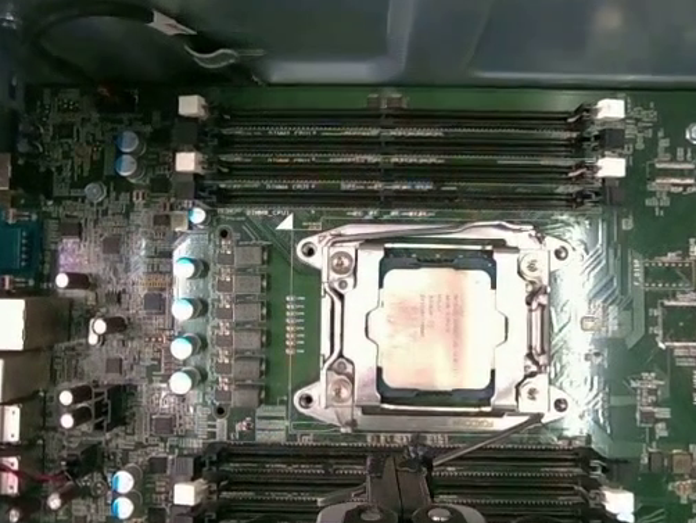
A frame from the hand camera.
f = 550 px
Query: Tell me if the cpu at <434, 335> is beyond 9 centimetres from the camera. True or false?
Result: True.
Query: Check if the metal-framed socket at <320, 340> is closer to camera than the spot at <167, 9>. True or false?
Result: False.
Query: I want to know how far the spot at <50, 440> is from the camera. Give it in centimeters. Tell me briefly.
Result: Close to 20.8 centimetres.
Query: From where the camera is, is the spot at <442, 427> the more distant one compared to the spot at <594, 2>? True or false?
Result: True.
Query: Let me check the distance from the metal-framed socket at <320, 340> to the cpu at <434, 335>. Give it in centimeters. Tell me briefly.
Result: Just about 4.2 centimetres.
